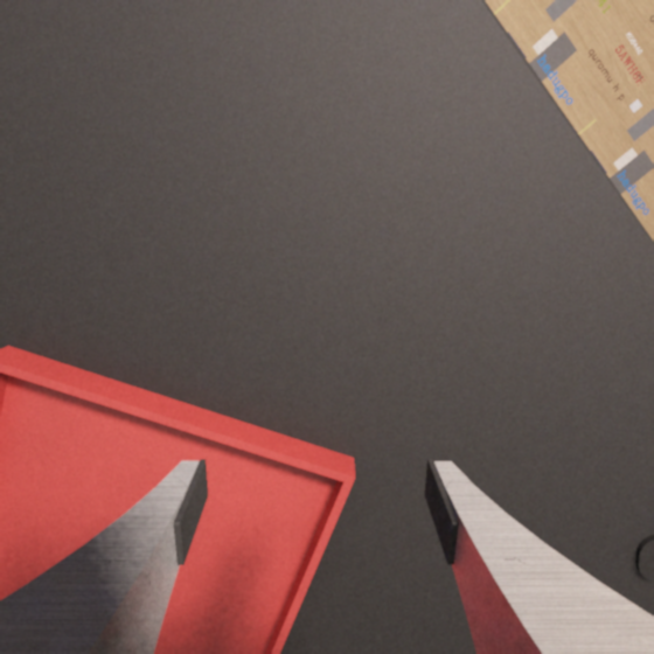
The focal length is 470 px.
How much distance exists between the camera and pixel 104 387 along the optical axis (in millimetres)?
216

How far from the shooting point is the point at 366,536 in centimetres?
24.8

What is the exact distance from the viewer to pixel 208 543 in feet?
0.81

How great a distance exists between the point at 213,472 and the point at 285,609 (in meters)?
0.09

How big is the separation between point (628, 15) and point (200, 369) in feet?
3.77

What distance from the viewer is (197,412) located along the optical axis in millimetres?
224

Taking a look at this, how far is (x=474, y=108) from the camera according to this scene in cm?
19.1

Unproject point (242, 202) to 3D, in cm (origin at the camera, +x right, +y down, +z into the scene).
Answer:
(-3.7, -5.4, 20.2)

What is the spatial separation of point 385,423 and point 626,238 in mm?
136

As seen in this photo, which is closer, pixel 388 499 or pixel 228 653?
pixel 388 499

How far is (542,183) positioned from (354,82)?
0.09m

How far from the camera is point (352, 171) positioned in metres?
0.20

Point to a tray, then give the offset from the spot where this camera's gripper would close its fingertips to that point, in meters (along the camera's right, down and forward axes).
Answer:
(124, 457), offset (-0.099, 0.034, 0.136)

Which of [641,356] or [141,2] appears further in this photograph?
[641,356]

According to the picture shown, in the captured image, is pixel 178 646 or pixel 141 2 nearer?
pixel 141 2

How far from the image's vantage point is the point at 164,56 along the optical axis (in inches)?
7.37

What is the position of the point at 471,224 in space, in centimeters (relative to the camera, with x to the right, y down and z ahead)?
(6.3, -4.4, 20.4)

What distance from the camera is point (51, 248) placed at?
20.8 centimetres
